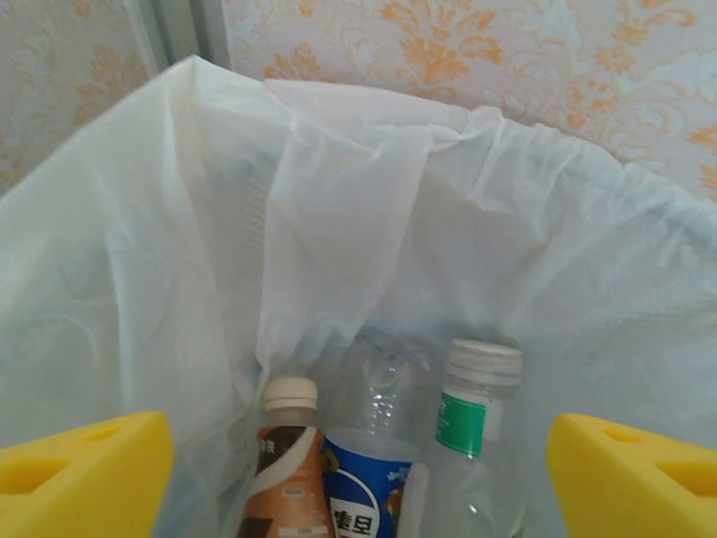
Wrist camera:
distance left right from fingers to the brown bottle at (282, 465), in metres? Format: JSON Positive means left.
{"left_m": 0.040}
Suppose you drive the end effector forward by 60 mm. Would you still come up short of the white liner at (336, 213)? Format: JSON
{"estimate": true}
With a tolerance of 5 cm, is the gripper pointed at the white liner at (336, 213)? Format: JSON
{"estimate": true}
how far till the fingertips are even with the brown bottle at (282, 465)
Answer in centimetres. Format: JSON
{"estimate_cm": 9.6}
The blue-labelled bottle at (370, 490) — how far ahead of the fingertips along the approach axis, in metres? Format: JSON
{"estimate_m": 0.102}
